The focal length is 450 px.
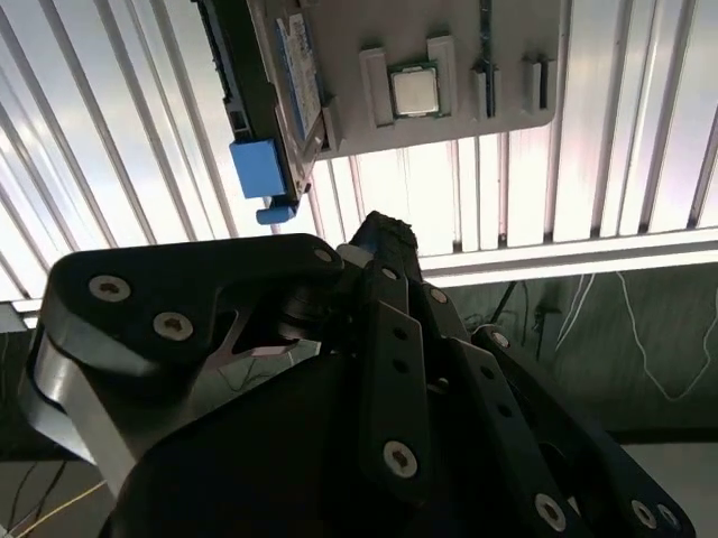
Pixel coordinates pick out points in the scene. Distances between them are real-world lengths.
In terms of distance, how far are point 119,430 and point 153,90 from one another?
1.132ft

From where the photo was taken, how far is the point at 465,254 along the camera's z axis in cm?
40.7

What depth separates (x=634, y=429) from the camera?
5.669 ft

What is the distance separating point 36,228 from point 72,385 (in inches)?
17.02

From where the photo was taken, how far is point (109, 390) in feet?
0.224

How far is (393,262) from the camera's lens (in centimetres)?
13.7

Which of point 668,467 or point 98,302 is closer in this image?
point 98,302

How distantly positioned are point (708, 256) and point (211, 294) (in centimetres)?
46.0

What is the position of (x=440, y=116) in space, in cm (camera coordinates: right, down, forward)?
(6.1, -11.1, 32.5)

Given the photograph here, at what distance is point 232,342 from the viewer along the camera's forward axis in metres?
0.097

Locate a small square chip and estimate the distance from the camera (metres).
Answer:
(414, 89), 0.317 metres

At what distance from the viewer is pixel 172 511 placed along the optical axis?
0.051 meters

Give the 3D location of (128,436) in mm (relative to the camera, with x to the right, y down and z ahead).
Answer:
(-33, 25, 64)

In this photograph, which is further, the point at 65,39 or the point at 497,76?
the point at 65,39

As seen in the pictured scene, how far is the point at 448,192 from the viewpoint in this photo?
37.6 centimetres

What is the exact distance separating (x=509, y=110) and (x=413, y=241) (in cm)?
22.1

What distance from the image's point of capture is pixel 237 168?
0.206 metres

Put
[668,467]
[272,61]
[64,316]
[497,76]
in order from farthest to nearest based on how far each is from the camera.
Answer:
[668,467], [497,76], [272,61], [64,316]
